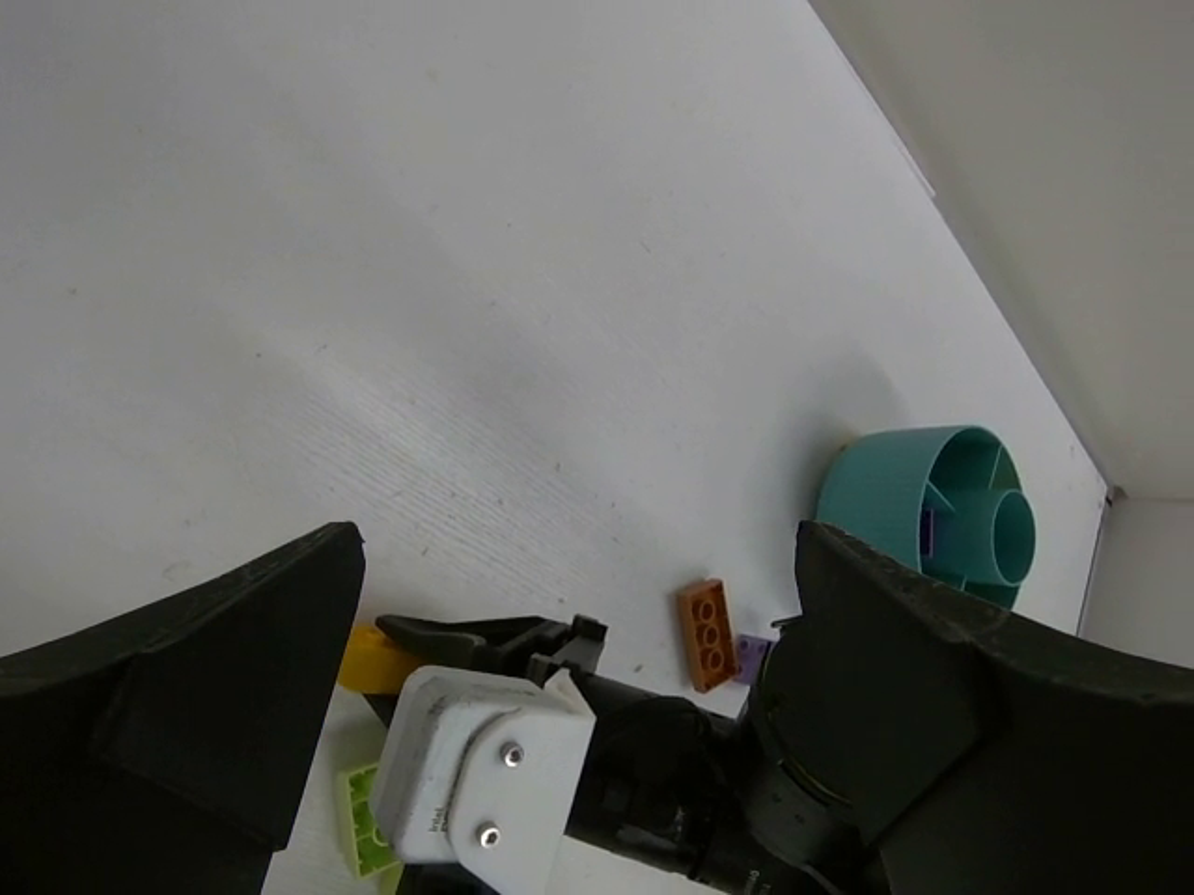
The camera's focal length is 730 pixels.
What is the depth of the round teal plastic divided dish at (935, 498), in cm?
48.2
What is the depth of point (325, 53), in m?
0.332
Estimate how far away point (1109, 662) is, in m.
0.075
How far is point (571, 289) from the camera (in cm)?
41.0
